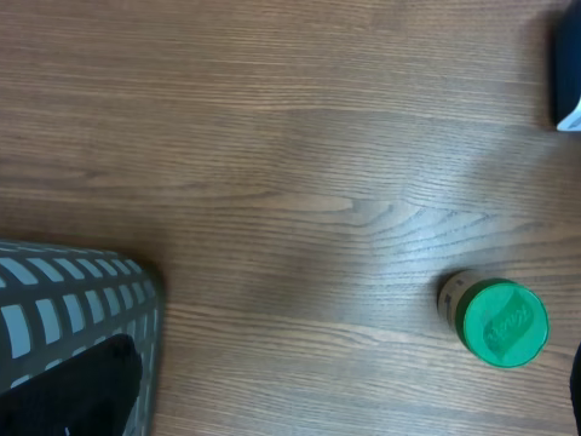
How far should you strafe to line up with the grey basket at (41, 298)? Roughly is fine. 15 cm left.
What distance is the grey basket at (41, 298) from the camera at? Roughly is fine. Roughly 20 cm.
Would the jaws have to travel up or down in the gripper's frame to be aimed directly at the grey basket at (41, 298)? Down.
